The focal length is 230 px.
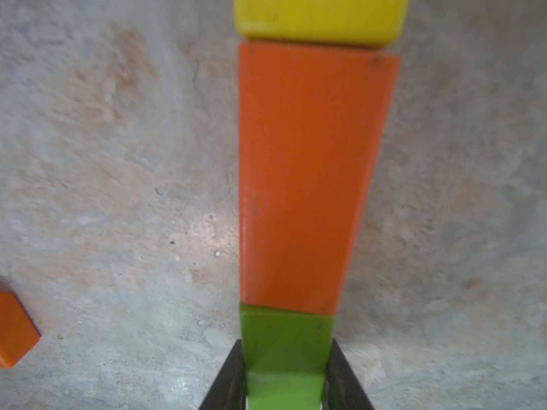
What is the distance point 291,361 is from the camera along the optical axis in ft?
0.243

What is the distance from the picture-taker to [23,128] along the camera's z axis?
7.4 cm

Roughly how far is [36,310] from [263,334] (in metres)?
0.114

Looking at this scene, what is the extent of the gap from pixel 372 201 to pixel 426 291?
40mm

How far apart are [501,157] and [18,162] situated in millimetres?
145

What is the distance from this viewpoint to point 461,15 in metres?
0.050

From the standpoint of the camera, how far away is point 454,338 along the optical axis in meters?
0.084

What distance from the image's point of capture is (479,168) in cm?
6.1

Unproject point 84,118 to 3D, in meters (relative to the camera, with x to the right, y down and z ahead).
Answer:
(-0.054, -0.023, 0.070)

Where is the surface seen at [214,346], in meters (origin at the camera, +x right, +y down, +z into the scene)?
(-0.027, 0.061, 0.105)

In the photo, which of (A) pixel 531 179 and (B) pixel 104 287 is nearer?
(A) pixel 531 179

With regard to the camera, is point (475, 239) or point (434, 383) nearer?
point (475, 239)

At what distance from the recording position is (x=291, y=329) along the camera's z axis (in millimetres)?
69

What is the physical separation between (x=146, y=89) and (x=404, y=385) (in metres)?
0.144

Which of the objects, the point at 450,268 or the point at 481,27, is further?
the point at 450,268

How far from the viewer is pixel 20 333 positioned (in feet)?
0.350

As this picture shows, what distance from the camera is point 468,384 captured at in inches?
3.65
